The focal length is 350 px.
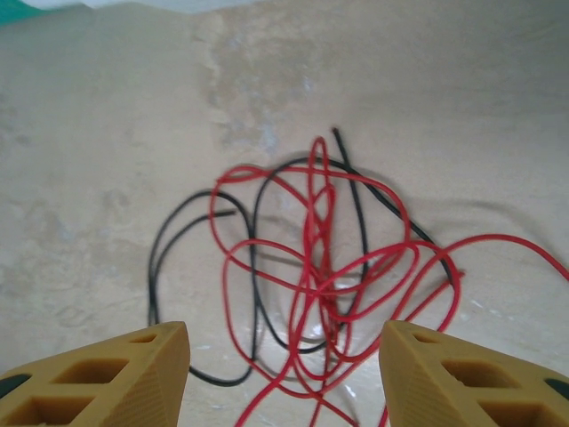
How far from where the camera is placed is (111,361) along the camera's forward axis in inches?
2.86

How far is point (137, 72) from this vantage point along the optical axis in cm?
27.8

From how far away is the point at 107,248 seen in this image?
0.30 metres

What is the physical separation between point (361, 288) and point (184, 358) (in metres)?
0.14

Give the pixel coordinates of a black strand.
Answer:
(169,245)

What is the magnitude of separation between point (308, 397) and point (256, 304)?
0.07m

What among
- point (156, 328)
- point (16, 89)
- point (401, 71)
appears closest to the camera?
point (156, 328)

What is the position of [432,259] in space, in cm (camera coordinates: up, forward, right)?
(-2.7, 19.9, 8.5)

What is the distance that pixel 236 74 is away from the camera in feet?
0.80

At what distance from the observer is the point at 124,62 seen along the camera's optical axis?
28.3cm

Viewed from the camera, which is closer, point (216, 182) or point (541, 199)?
point (541, 199)

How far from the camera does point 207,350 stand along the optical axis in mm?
270

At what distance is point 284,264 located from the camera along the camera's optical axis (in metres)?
0.24

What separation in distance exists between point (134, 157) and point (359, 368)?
0.23 metres

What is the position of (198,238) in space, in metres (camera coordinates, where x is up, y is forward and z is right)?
(-0.021, 0.267, -0.064)

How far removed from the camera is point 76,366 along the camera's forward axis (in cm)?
7.0

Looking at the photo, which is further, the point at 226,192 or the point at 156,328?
the point at 226,192

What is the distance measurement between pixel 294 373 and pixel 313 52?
21.5 centimetres
